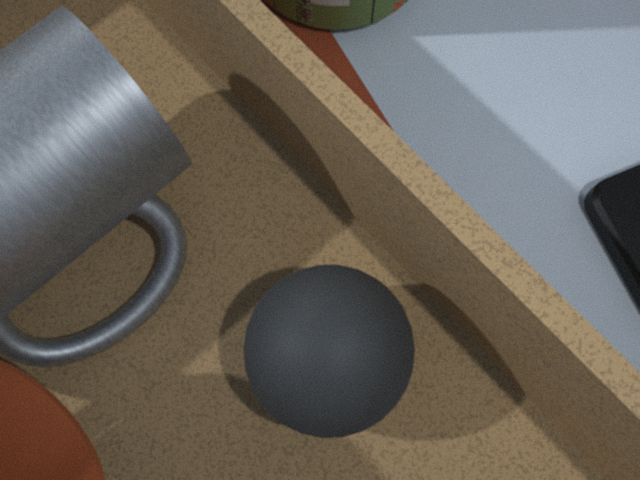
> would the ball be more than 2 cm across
yes
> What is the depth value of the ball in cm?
18.6 cm
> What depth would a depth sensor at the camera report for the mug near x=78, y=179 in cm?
19.0 cm
